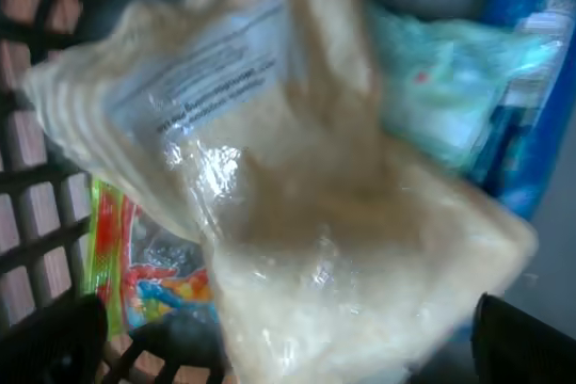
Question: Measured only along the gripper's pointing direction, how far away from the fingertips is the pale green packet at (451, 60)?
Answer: 0.114 m more.

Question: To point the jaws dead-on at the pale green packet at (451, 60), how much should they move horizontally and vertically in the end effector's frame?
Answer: You'd move 0.084 m to the right and 0.056 m up.

